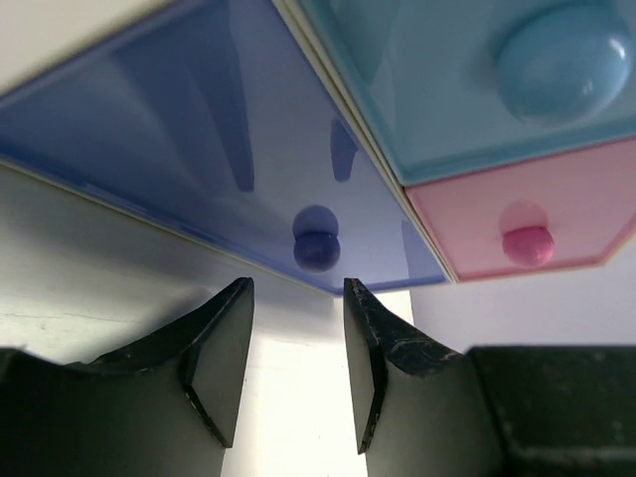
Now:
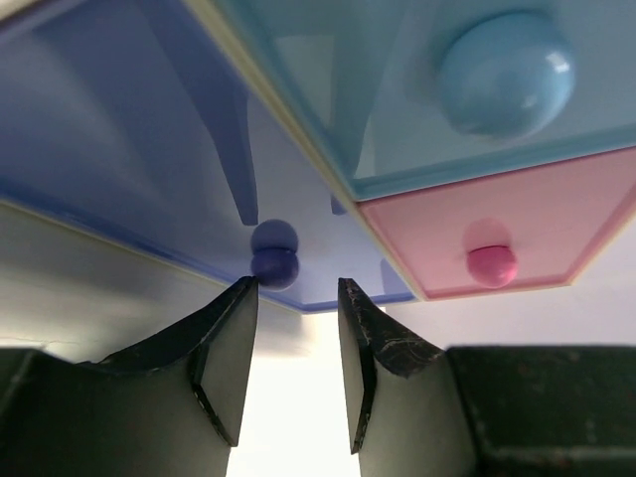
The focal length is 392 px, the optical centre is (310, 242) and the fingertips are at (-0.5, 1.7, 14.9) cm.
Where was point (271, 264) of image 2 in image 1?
[313, 248]
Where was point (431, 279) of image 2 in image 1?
[465, 261]
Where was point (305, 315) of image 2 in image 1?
[337, 299]
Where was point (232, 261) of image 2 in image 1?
[274, 246]
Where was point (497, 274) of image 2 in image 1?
[533, 255]
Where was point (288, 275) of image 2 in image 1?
[329, 259]
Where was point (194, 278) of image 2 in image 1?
[238, 263]
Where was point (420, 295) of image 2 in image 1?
[453, 278]
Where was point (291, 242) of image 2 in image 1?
[332, 227]
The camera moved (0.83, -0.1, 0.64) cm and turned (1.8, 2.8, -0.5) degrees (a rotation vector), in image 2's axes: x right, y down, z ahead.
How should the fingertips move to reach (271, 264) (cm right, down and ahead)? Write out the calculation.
Match in image 1: (313, 248)
Lens distortion: small
Without the rotation = (313, 248) rotated by (-1.8, -2.8, 0.5) degrees = (294, 260)
Disparity in x = 294 - 271 = 23 px
Pixels from centre = 294 - 310 = -16 px
Depth = (focal length × move right - pixels from centre × move ahead) / disparity = (392 × 0.83 - (-16) × 0.64) / 23 = (325.36 - (-10.24)) / 23 = 335.6 / 23 = 14.6 cm
Right of the camera = (x - centre x) × depth / focal length = (271 - 310) × 14.6 / 392 = -1.5 cm
Down from the camera = (y - centre y) × depth / focal length = (264 - 242) × 14.6 / 392 = 0.8 cm
From the fingertips = (right, down, depth) - fingertips = (-1.5, 0.8, 14.6) - (-0.5, 1.7, 14.9) = (-1.0, -0.9, -0.3) cm
If I closed now, would that point be between the fingertips? yes
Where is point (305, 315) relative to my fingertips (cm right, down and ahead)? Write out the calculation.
Match in image 1: (337, 299)
Lens distortion: small
Without the rotation = (337, 299) rotated by (-1.8, -2.8, 0.5) degrees = (317, 312)
Disparity in x = 317 - 305 = 12 px
Pixels from centre = 317 - 310 = 7 px
Depth = (focal length × move right - pixels from centre × move ahead) / disparity = (392 × 0.83 - 7 × 0.64) / 12 = (325.36 - 4.48) / 12 = 320.88 / 12 = 26.7 cm
Right of the camera = (x - centre x) × depth / focal length = (305 - 310) × 26.7 / 392 = -0.3 cm
Down from the camera = (y - centre y) × depth / focal length = (315 - 242) × 26.7 / 392 = 5.0 cm
From the fingertips = (right, down, depth) - fingertips = (-0.3, 5.0, 26.7) - (-0.5, 1.7, 14.9) = (0.2, 3.3, 11.8) cm
If I closed now, would that point be between the fingertips? no
